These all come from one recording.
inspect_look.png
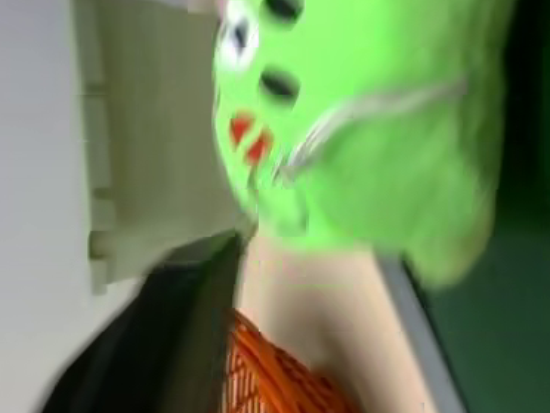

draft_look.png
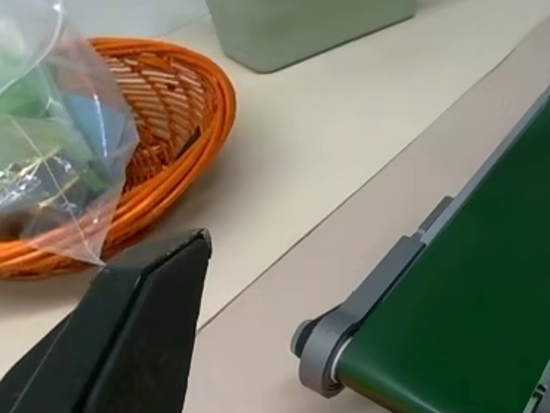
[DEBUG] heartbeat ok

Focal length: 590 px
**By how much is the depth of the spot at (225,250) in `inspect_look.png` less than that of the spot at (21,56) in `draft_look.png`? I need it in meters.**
0.259 meters

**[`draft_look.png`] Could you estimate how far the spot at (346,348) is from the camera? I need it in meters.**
0.249 meters

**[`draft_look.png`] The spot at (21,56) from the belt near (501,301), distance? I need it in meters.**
0.300 meters

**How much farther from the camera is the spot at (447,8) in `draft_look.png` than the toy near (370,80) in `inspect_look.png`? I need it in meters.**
0.605 meters

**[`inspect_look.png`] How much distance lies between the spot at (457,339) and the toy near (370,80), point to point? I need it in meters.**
0.081 meters

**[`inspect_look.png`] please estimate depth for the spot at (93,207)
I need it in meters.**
0.491 meters

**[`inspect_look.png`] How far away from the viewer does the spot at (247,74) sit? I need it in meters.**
0.113 meters

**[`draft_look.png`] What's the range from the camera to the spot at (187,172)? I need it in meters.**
0.386 meters

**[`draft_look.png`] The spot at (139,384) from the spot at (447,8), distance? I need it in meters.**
0.717 meters

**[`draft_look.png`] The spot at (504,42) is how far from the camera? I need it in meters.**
0.609 meters

